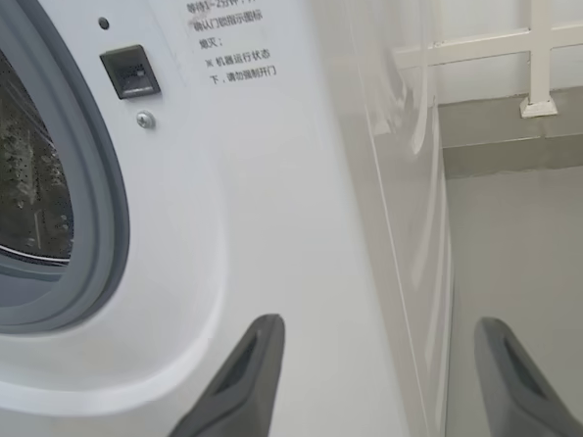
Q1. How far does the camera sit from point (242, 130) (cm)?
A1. 20.8 cm

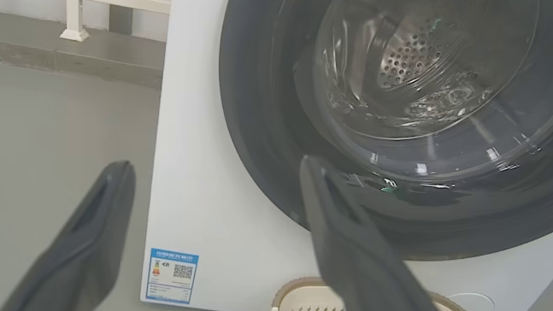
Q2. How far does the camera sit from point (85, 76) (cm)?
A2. 112.8 cm

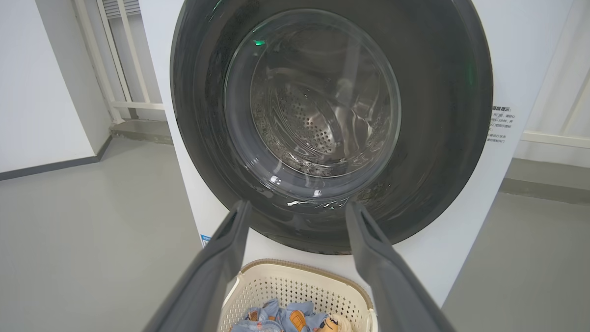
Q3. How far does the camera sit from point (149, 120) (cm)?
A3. 168.2 cm

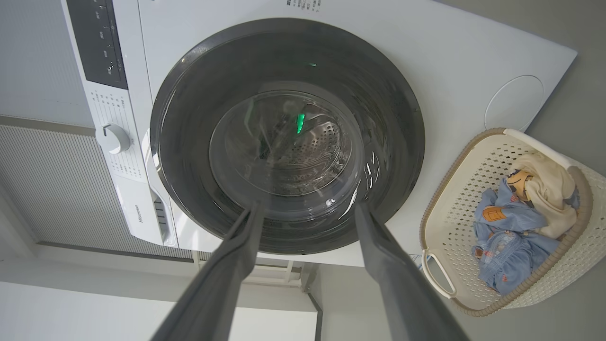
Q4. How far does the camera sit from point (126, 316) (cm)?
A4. 141.3 cm

